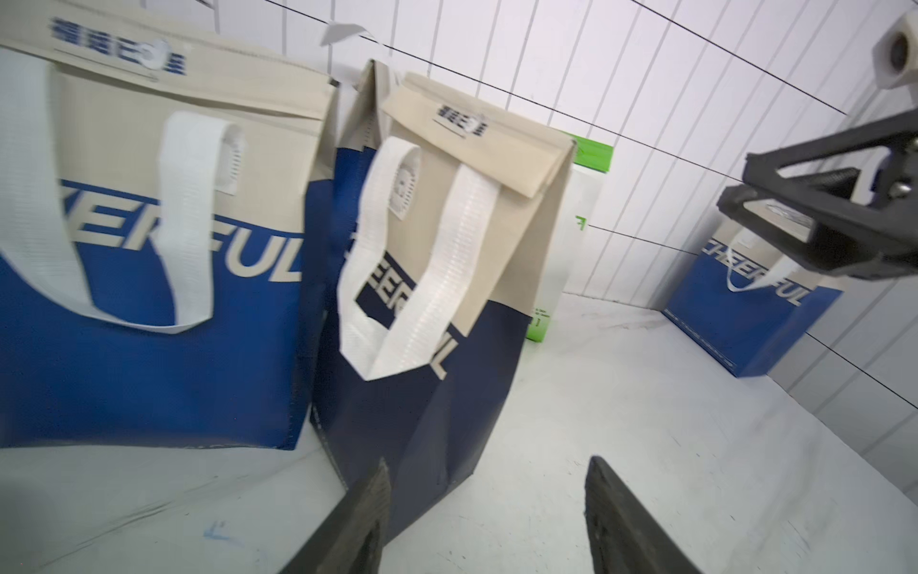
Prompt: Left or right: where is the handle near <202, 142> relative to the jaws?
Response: left

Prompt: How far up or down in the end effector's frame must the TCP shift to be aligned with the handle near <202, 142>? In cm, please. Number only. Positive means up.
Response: 7.8

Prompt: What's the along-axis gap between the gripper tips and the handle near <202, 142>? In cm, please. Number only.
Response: 10.1

